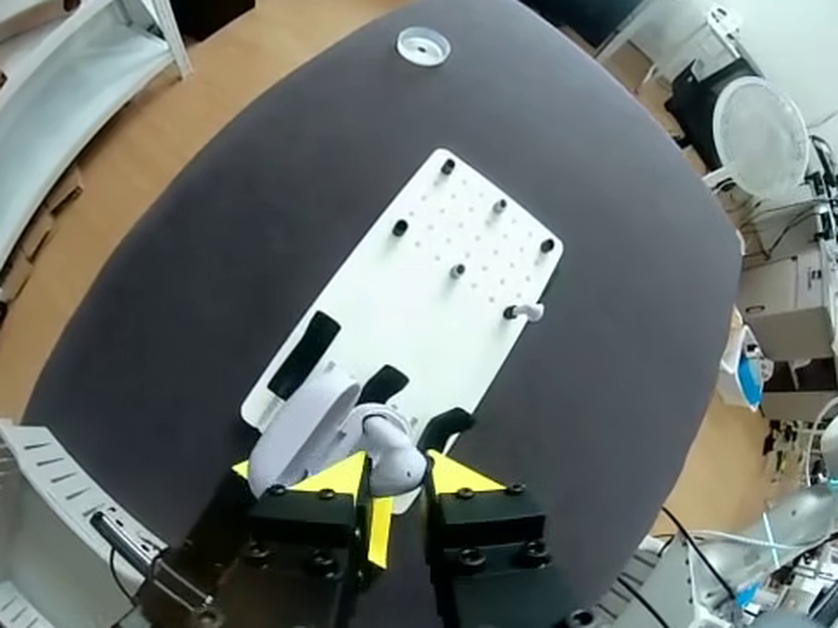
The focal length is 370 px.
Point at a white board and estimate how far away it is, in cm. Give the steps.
Pixel: (420, 320)
Edges: (334, 276), (485, 389)
Apparent size = sqrt((485 - 334)^2 + (389 - 276)^2) = 189 px
Actual size: about 15.7 cm
Distance from the camera = focal length * actual size / apparent size = 370 * 15.7 / 189 = 30.7 cm
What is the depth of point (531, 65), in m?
0.38
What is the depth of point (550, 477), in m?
0.32
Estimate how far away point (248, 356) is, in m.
0.27
